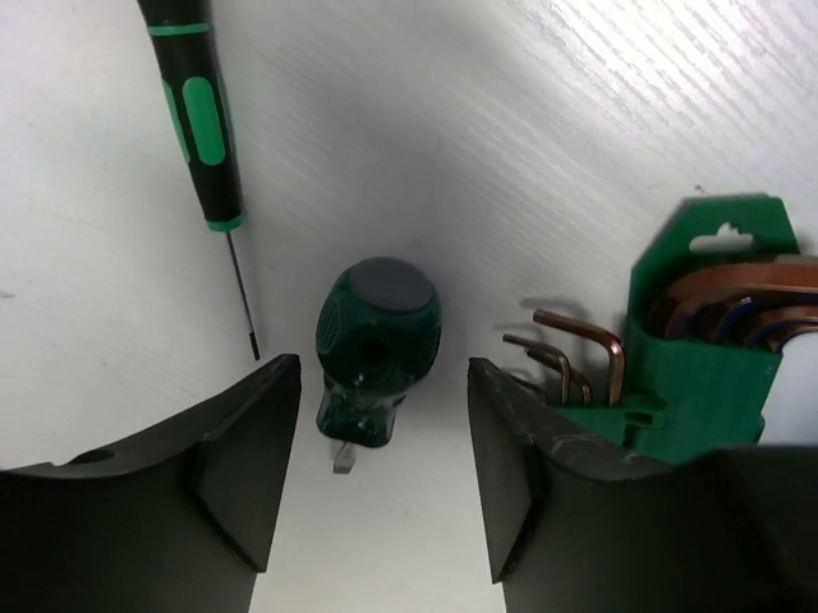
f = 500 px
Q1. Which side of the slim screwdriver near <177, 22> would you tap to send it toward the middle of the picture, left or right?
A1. left

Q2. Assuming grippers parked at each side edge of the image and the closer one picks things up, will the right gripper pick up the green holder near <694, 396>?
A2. yes

